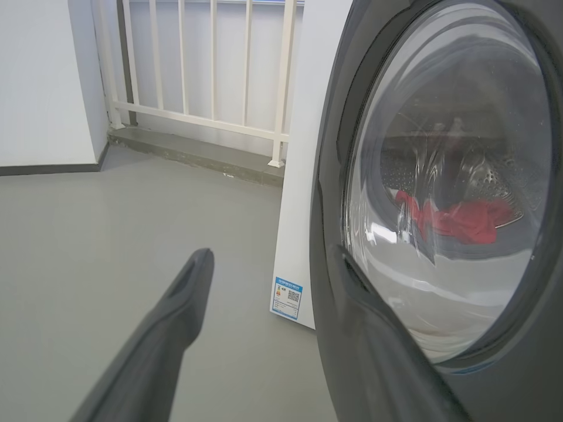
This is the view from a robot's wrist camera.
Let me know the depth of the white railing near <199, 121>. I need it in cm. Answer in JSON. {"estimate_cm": 131.6}
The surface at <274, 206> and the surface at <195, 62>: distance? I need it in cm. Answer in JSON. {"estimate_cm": 71.3}
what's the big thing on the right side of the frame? It's a front-loading washing machine with a round, see-through door.
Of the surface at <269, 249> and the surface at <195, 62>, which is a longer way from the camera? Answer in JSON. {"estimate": "surface at <195, 62>"}
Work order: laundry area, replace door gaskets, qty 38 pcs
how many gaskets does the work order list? 38 pcs
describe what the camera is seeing A gripper is next to a front-loading washer with a red cloth inside, on a grey floor with white bars and white walls behind.
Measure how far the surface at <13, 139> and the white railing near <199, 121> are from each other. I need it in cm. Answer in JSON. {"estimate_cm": 77.1}
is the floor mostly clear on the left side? Yes, the floor on the left is clear.
